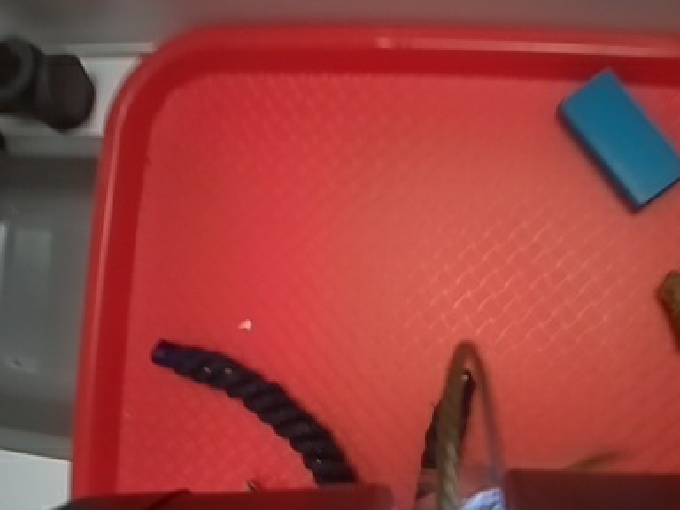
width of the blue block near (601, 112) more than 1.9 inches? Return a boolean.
false
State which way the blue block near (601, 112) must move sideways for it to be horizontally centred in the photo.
left
